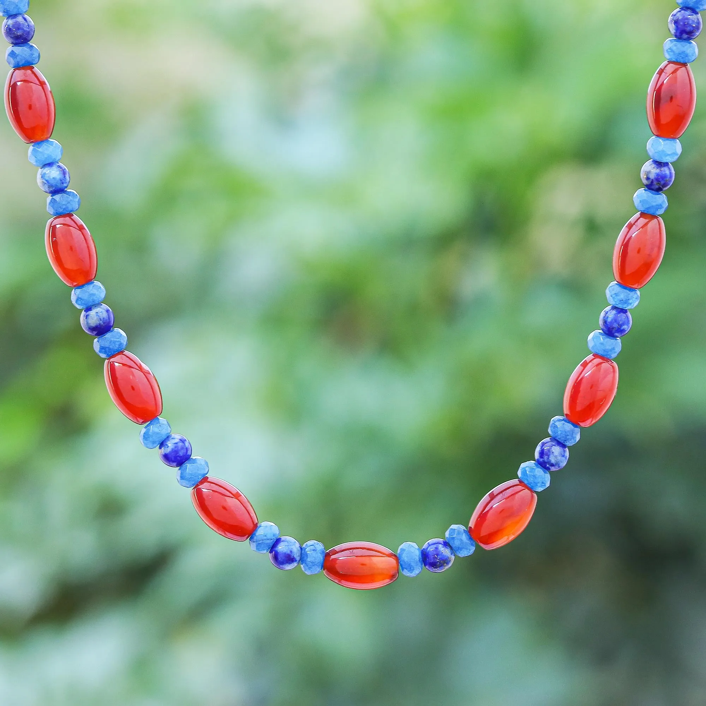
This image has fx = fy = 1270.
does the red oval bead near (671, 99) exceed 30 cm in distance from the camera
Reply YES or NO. NO.
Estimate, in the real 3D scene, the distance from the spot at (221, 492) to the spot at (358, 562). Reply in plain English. Estimated: 3.0 cm.
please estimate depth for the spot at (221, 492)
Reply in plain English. Estimated at 25.3 cm.
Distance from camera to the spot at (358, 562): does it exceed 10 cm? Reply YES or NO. YES.
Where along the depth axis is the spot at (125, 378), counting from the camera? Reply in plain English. It's about 24.8 cm away.
